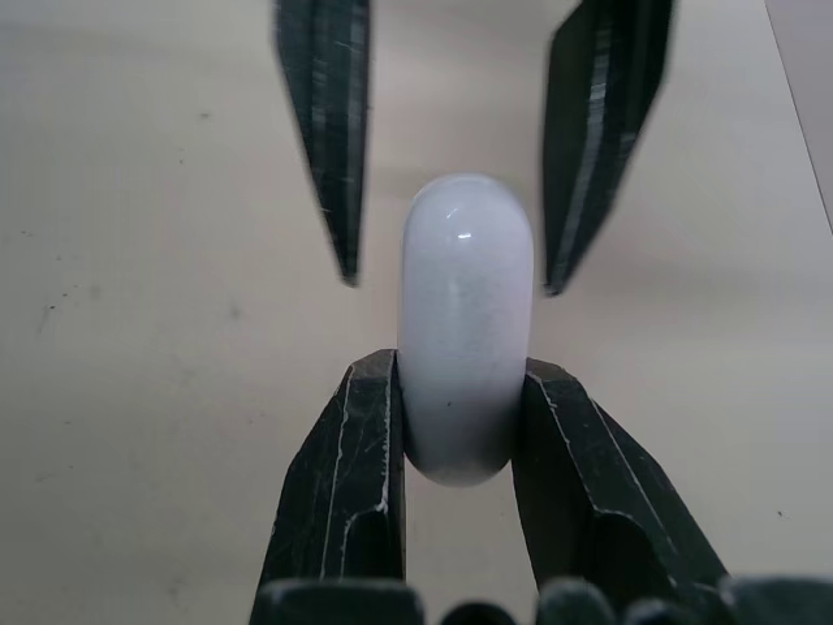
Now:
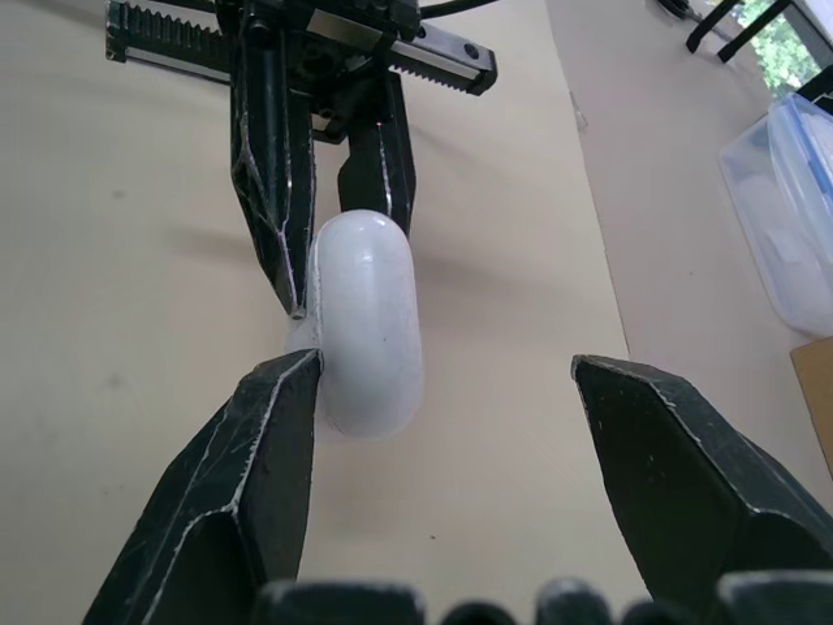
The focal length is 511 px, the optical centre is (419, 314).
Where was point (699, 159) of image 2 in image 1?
out of view
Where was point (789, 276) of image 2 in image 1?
out of view
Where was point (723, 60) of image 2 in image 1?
out of view
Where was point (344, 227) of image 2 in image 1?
moved
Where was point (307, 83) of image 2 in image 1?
out of view
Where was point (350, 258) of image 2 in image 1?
moved
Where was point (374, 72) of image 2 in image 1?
out of view
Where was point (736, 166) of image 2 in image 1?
out of view
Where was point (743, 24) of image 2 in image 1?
out of view
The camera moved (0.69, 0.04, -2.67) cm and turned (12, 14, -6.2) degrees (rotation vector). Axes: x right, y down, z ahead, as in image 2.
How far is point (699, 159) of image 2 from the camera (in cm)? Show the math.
Match in image 1: out of view, so can't triangulate
Depth by eye ≈ 45.7 cm
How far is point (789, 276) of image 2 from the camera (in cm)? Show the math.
Match in image 1: out of view, so can't triangulate
Depth by eye ≈ 38.5 cm
